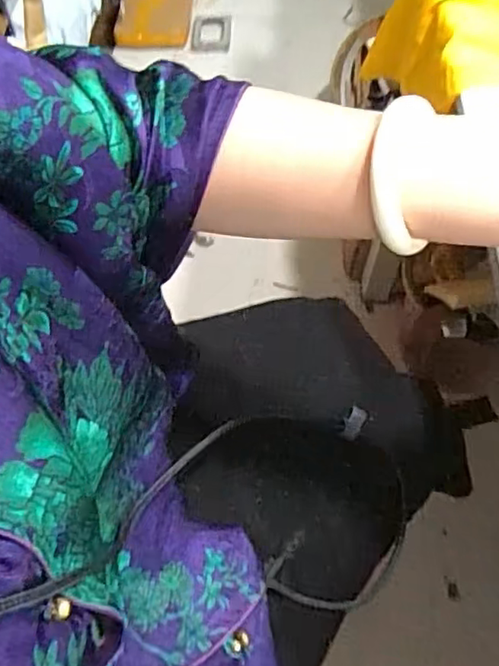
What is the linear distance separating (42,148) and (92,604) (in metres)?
0.214

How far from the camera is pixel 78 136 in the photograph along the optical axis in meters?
0.279

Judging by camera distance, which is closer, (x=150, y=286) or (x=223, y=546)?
(x=150, y=286)

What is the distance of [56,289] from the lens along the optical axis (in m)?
0.299

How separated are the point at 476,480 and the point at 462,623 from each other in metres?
0.234

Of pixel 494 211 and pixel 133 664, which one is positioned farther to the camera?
pixel 133 664

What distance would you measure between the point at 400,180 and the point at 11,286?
203 mm

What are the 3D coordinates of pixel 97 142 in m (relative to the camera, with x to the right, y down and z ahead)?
(-0.079, -0.100, 0.288)

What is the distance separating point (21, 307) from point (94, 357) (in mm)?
64

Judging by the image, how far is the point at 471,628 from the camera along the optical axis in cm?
116.7

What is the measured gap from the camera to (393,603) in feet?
3.963

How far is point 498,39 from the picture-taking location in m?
0.631

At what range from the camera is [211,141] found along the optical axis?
1.039ft

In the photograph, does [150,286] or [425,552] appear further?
[425,552]

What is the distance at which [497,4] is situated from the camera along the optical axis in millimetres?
659

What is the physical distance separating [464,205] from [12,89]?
222 mm

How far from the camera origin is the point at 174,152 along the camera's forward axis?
32.3 cm

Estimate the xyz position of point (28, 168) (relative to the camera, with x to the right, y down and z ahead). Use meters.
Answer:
(-0.108, -0.081, 0.268)

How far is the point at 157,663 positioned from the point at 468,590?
944 millimetres

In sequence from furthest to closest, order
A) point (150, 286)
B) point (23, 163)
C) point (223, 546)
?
point (223, 546) → point (150, 286) → point (23, 163)

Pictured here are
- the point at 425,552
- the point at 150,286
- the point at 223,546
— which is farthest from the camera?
the point at 425,552

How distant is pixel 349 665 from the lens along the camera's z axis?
119.4 cm

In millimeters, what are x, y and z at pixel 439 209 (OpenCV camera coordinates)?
(92, -63, 294)
